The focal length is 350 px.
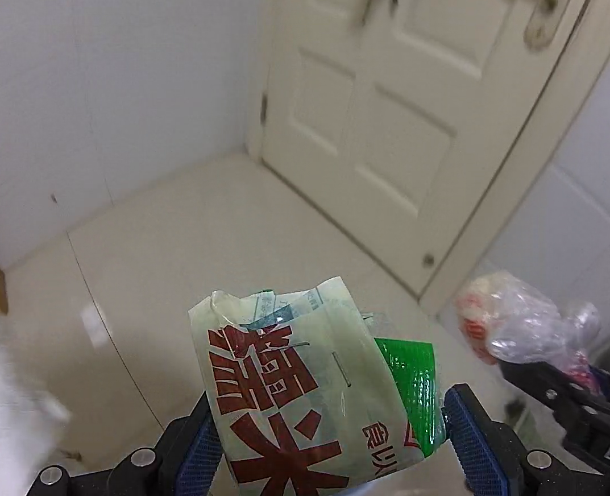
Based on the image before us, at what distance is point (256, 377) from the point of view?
9.1 cm

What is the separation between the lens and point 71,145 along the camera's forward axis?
676 mm

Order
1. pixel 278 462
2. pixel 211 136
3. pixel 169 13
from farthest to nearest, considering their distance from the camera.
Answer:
pixel 211 136 → pixel 169 13 → pixel 278 462

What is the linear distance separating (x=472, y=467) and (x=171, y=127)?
0.893 metres

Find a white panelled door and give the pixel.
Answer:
(396, 114)

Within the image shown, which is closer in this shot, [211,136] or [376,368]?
[376,368]

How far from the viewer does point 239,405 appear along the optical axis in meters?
0.086

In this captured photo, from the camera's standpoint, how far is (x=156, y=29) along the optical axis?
596 mm

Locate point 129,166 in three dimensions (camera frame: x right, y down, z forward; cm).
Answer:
(-45.2, -21.5, 80.7)

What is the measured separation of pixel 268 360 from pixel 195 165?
0.908m

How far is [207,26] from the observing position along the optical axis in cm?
64.6

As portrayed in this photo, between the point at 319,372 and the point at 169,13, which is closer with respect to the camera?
the point at 319,372

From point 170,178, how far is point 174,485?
0.943 metres

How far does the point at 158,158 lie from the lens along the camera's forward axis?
2.752ft

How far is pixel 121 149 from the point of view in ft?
2.508

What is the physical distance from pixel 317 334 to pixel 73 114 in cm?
82.1

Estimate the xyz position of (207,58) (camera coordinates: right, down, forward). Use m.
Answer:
(-0.231, -0.441, 0.707)

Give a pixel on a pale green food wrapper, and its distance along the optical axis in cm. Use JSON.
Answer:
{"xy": [293, 404], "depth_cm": 8.7}

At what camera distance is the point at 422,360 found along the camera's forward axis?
9.8 cm
